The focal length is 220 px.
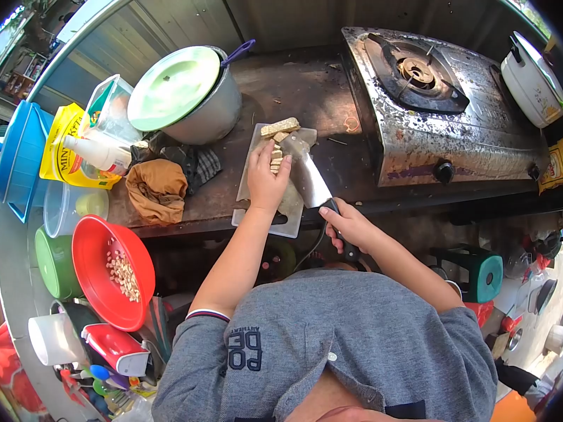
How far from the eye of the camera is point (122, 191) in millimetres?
532

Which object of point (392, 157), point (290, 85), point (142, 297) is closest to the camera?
point (392, 157)

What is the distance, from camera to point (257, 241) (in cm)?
36.8

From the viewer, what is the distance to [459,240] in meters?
1.193

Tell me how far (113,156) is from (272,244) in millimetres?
781

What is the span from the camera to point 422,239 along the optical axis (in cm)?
119.8

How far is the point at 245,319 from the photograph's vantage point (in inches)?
8.88

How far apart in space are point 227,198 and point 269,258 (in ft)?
2.049

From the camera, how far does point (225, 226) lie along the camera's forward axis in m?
0.465

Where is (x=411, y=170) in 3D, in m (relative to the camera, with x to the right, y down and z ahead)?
(0.236, -0.074, 0.337)

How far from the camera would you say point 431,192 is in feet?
1.296

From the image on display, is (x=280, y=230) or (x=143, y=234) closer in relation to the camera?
(x=280, y=230)

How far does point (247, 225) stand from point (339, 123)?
302mm

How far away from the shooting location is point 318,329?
0.628 ft

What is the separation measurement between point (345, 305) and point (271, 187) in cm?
23.7

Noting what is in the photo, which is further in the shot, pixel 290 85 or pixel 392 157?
pixel 290 85

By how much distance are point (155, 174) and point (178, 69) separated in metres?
0.254

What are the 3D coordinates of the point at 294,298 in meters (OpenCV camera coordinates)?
(0.017, 0.108, 0.251)

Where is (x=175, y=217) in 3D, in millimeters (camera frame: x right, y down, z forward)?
(-239, 14, 450)

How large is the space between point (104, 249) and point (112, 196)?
0.580ft

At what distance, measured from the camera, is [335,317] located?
22.3cm

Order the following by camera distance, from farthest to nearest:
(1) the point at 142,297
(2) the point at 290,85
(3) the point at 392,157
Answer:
1. (2) the point at 290,85
2. (1) the point at 142,297
3. (3) the point at 392,157
